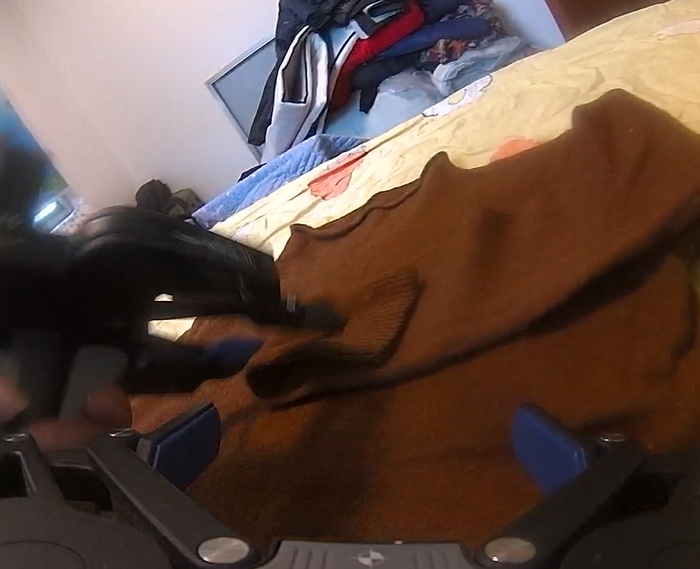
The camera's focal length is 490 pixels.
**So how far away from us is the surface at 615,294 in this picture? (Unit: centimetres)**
about 16.5 centimetres

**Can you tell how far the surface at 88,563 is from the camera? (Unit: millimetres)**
about 48 millimetres

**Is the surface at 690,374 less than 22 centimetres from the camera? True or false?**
true

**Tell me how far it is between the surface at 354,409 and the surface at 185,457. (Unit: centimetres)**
about 10.3 centimetres

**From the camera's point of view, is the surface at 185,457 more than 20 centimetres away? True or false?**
false

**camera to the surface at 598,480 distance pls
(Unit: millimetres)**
about 70 millimetres

